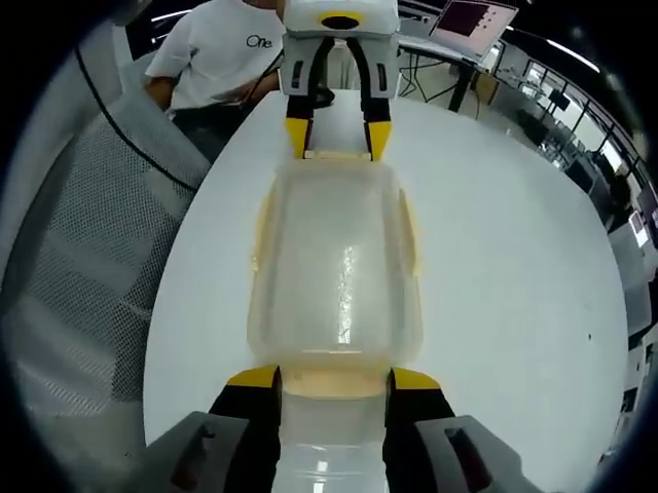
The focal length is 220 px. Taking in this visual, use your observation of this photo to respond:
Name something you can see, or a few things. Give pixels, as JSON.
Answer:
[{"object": "white shirt", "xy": [221, 51]}]

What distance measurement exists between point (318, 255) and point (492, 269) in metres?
0.180

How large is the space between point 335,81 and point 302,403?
6.407 feet

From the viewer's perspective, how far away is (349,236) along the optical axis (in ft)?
0.535

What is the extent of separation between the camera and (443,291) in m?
0.169

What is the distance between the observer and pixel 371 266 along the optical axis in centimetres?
15.4

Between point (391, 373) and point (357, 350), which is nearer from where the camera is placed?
point (391, 373)

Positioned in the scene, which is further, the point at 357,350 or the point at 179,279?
the point at 179,279

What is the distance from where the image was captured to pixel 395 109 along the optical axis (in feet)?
1.042

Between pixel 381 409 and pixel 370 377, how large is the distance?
4.8 centimetres

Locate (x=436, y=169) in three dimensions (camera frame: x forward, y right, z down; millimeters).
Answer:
(239, 138, -121)

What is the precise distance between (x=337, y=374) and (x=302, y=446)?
0.074 meters

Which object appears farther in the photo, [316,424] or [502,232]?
[502,232]

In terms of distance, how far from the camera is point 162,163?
18.2 centimetres

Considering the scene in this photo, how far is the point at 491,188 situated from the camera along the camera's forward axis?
0.774 ft

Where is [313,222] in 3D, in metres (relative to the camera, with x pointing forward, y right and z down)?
(0.168, -0.013, -0.032)

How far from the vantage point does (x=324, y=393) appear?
109 millimetres

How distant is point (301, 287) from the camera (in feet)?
0.488
